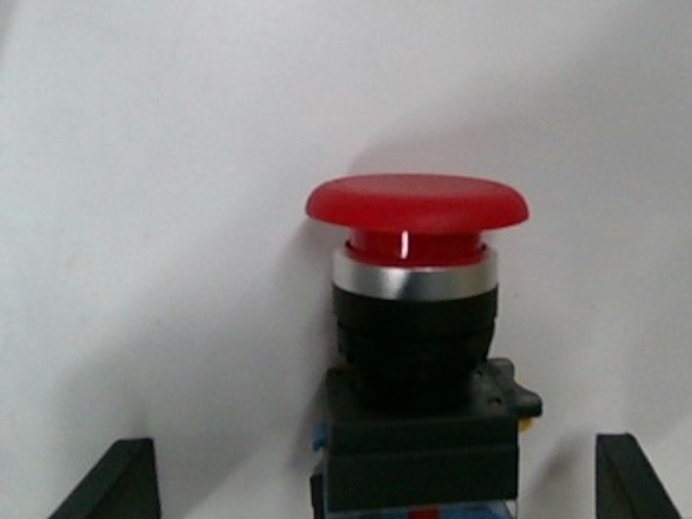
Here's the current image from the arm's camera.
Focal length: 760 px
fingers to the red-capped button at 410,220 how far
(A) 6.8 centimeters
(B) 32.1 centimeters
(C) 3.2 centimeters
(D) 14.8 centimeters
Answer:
(A)
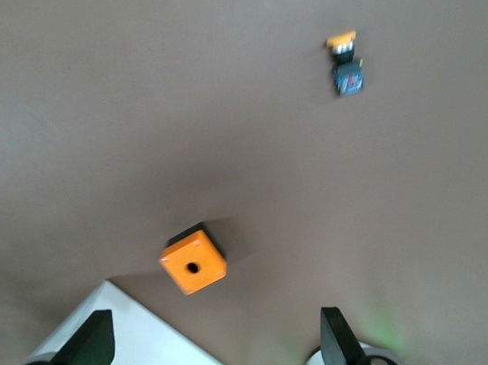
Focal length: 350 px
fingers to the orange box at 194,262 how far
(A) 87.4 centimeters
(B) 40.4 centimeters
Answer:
(B)
